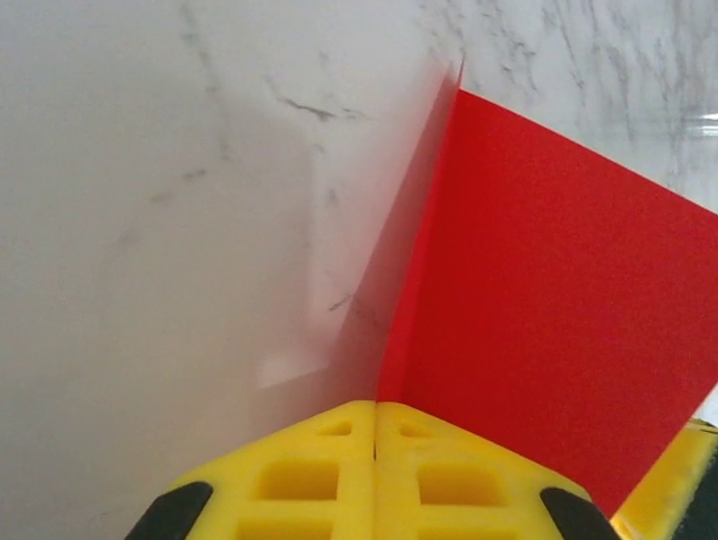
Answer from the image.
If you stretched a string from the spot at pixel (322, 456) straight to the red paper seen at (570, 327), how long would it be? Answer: 7.4 cm
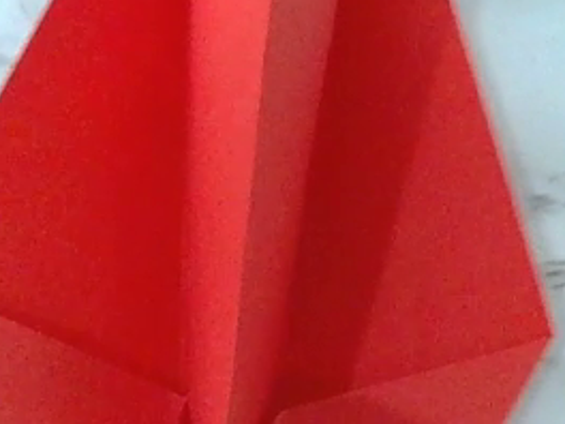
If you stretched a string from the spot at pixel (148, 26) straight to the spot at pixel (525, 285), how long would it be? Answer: 8.5 cm
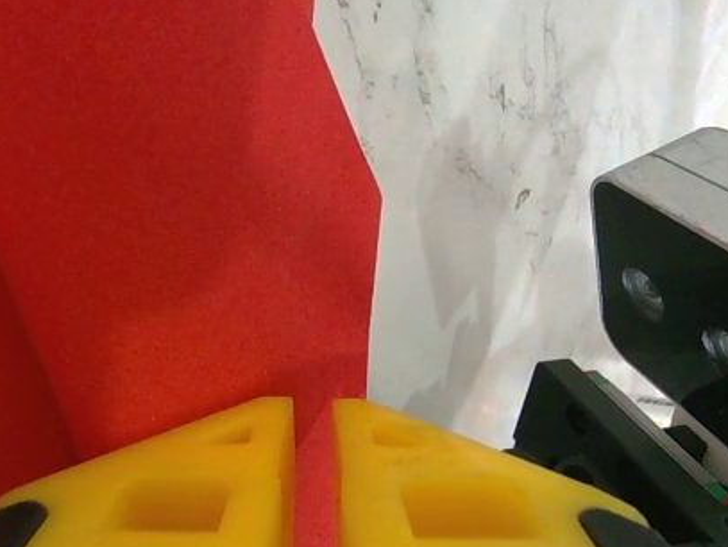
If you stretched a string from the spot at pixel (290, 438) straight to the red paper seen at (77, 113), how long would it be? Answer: 4.4 cm
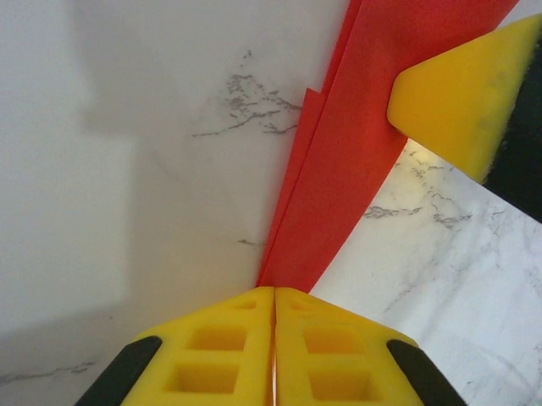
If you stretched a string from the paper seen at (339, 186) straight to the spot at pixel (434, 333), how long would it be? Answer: 10.0 cm
